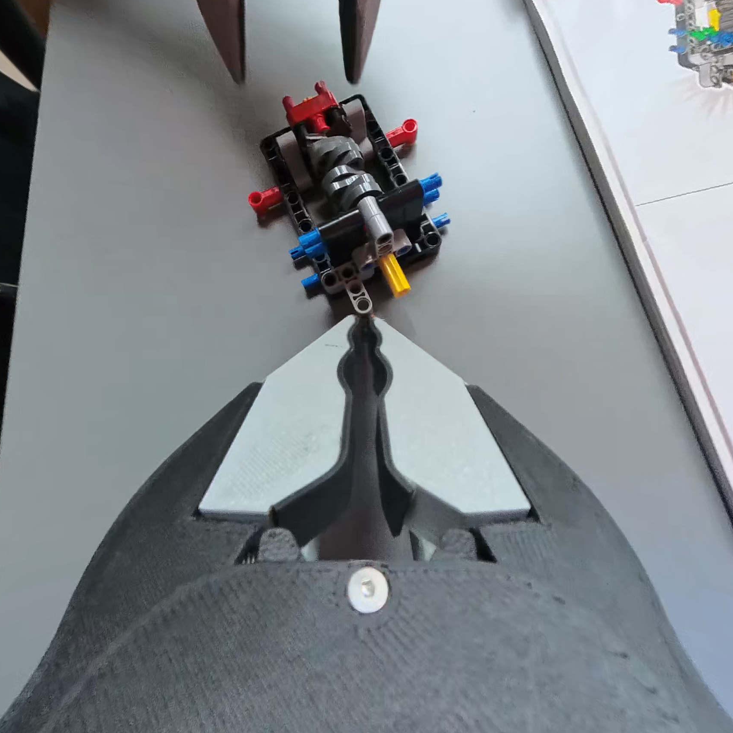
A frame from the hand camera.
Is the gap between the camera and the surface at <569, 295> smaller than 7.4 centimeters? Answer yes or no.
No

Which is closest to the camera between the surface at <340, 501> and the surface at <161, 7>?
The surface at <340, 501>

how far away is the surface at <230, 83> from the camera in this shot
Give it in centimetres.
About 18.4 centimeters

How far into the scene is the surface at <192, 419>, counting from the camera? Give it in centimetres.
About 15.7 centimeters

